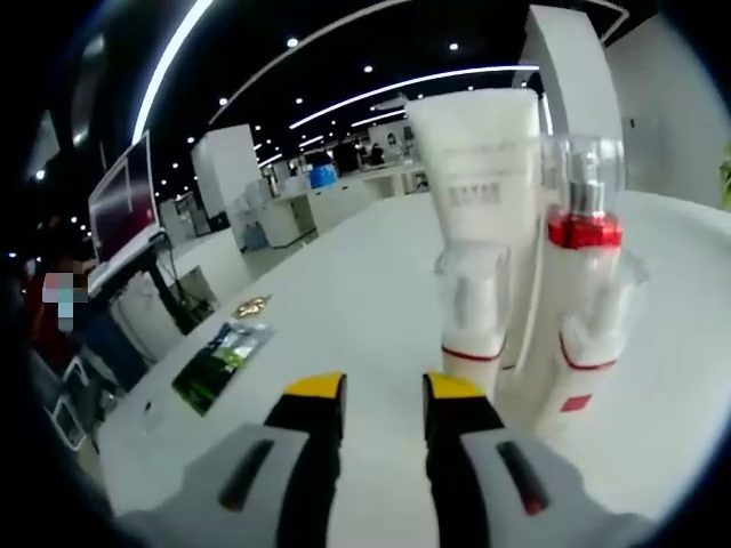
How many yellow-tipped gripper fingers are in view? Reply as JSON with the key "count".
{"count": 2}
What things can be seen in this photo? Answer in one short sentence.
A white table holds several white bottles and tubes, a dark green packet and a small gold-brown item, with gripper fingers in front and a screen on a stand to the left.
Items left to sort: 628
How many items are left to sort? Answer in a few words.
628 items
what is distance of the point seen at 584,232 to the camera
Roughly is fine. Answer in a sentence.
Its depth is about 7 centimeters.
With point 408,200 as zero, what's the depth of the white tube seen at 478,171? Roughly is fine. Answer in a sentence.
My estimate is -74 centimeters.
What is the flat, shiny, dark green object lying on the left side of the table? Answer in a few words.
A small packet
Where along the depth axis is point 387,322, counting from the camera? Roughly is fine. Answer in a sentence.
It's 26 centimeters away.
